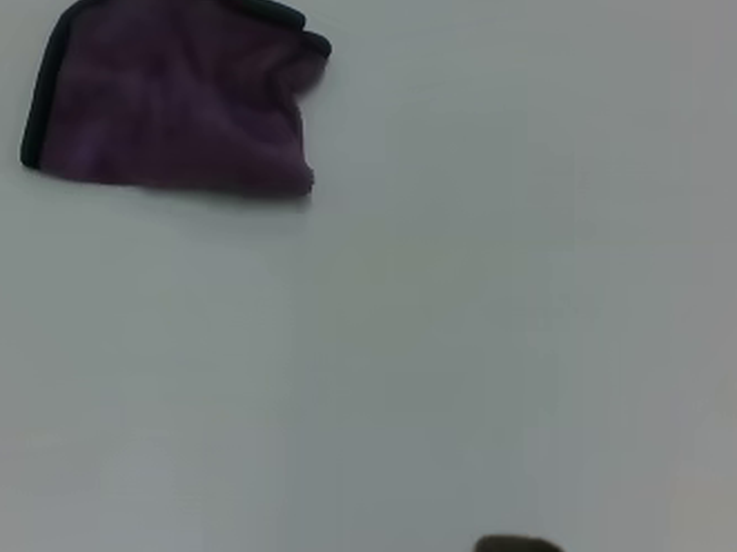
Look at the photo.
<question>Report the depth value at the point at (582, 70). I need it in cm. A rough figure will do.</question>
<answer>The depth is 62 centimetres.</answer>
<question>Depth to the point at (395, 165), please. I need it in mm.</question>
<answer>Somewhere near 578 millimetres.</answer>
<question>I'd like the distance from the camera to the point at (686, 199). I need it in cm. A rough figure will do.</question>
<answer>Estimated at 59 centimetres.</answer>
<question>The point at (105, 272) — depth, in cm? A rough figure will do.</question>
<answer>Close to 53 centimetres.</answer>
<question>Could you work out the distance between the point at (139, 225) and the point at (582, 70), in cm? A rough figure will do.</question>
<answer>I get 21 centimetres.</answer>
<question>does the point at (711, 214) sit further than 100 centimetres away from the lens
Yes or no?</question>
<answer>no</answer>
